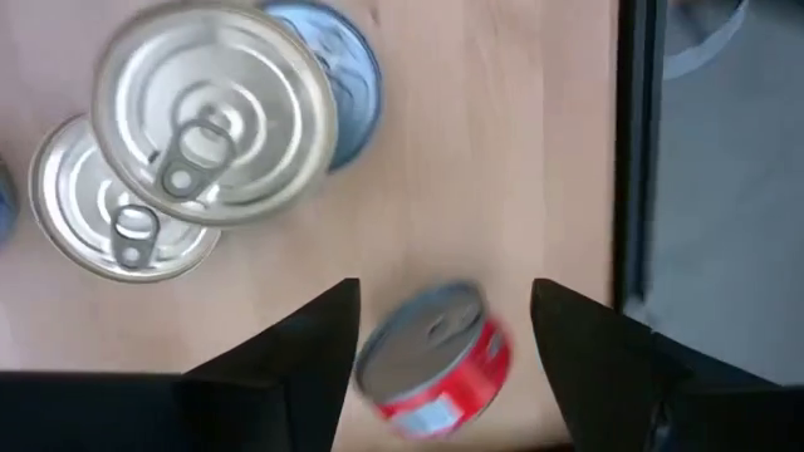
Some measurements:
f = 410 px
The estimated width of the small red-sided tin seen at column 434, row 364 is 7.1 centimeters.
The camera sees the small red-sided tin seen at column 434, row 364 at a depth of 18.6 centimeters.
